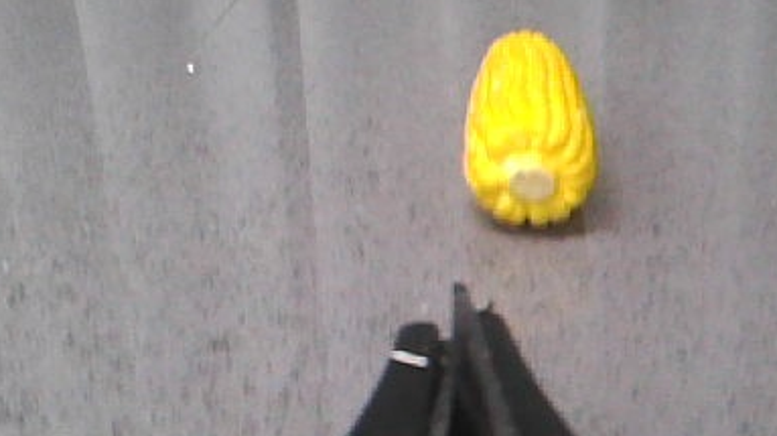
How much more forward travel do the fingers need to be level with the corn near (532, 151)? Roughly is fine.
About 24cm.
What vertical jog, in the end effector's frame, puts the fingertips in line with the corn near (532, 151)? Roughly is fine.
7cm down.
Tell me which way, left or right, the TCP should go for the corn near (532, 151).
Right.
